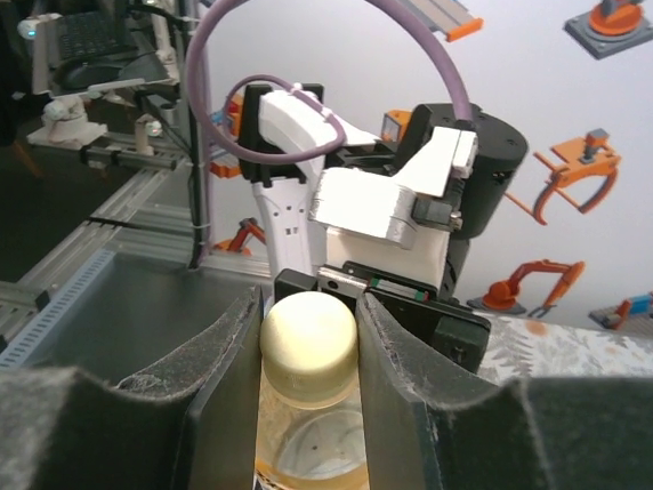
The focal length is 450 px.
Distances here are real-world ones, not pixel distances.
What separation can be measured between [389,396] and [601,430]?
2.11 inches

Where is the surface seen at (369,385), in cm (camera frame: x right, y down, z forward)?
(1.1, 3.5, 11.3)

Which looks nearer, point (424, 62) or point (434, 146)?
point (434, 146)

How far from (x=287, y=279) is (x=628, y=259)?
85.4 cm

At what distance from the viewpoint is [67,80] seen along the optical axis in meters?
0.669

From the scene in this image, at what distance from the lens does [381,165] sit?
1.130 ft

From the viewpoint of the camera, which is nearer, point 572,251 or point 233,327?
point 233,327

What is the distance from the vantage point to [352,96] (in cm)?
74.9

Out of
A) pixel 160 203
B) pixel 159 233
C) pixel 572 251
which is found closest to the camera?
pixel 572 251

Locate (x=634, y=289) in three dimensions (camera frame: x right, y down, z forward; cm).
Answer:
(60.1, 8.7, 88.2)

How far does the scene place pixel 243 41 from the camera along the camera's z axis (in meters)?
0.721

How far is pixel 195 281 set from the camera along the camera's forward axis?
87.6 cm

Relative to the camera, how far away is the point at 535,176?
2.543ft

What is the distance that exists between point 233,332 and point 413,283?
13.0 centimetres

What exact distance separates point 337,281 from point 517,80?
61.1cm

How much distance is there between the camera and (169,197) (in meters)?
1.121

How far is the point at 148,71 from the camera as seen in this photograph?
2.337 feet

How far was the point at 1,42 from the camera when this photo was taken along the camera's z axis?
234.2 cm

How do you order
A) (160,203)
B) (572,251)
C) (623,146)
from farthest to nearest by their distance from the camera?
1. (160,203)
2. (572,251)
3. (623,146)

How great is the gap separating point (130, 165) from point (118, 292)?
532 mm

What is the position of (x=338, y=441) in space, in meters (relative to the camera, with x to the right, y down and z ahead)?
(0.004, 0.065, 0.148)

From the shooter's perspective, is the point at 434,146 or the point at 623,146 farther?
the point at 623,146

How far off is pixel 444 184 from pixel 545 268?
2.623 ft
